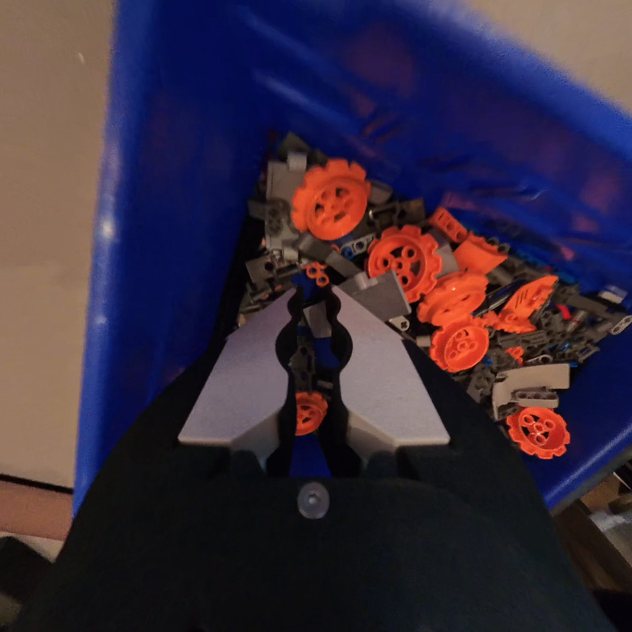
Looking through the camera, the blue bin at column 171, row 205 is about 6.6 centimeters away.
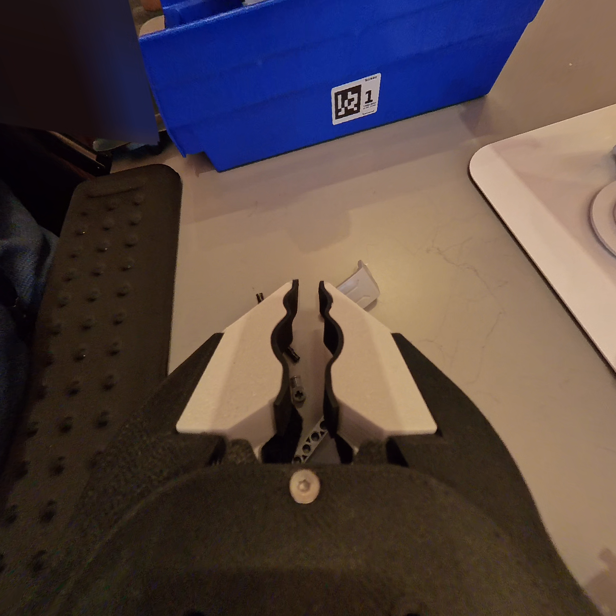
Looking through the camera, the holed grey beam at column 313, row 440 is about 15.4 centimeters away.
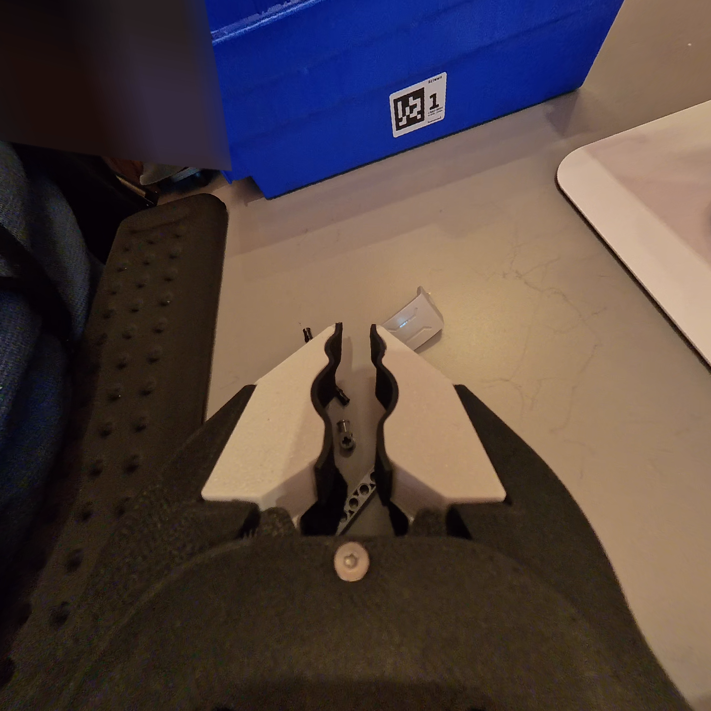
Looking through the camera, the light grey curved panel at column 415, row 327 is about 16.9 centimeters away.
